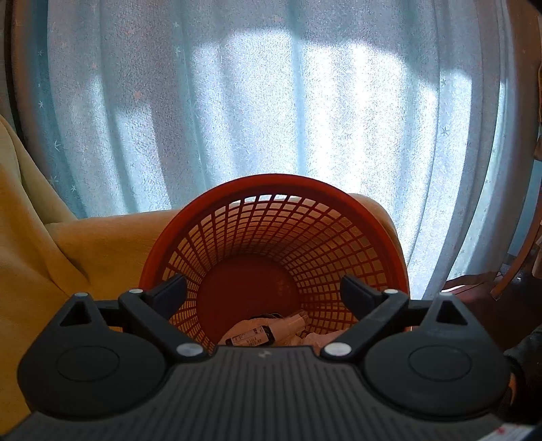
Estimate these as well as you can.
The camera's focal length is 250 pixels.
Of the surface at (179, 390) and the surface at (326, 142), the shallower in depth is the surface at (179, 390).
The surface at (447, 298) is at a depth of 7 cm.
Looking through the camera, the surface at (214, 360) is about 6 cm away.
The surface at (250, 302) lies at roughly 31 cm from the camera.
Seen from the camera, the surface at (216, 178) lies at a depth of 49 cm.
